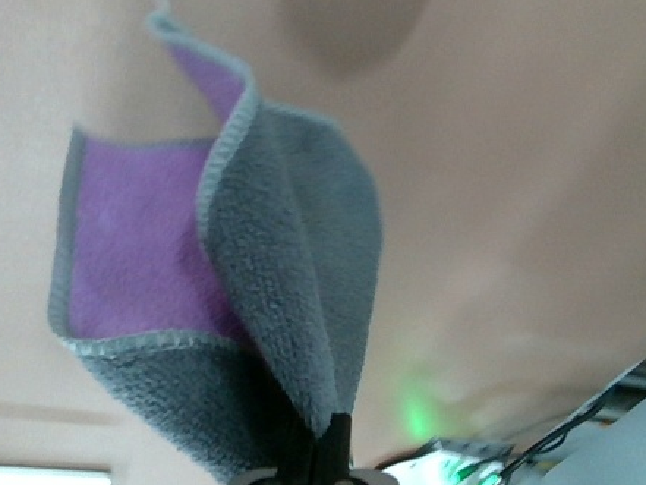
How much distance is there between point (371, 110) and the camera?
442mm

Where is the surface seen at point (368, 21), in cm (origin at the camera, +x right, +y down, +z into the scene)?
(3.2, -15.5, 39.2)

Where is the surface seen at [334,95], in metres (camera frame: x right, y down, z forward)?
(0.009, -0.112, 0.430)

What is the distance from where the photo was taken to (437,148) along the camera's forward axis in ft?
1.560

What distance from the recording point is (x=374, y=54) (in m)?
0.410

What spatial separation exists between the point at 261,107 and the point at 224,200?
3.1cm

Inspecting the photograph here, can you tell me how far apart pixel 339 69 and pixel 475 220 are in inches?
8.35

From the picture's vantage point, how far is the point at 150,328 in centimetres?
14.2

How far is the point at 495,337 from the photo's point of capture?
67.7 cm

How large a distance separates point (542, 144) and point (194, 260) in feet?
1.361

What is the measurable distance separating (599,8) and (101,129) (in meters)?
0.378

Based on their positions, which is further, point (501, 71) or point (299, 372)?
point (501, 71)

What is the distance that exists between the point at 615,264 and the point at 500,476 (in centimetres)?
43.2

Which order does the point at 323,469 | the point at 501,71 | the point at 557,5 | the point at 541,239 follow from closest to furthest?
1. the point at 323,469
2. the point at 557,5
3. the point at 501,71
4. the point at 541,239

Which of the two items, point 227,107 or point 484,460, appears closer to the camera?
point 227,107

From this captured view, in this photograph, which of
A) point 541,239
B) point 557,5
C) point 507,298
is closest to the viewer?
point 557,5

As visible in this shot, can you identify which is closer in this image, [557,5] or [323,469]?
[323,469]

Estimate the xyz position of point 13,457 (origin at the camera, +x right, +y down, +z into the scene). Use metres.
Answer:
(-0.374, 0.262, 0.712)

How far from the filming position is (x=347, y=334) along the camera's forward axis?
0.166 meters

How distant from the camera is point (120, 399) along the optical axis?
0.469ft

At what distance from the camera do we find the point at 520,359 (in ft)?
2.364

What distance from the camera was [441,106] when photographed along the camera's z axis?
44.7 centimetres

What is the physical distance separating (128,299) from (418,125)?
0.351m
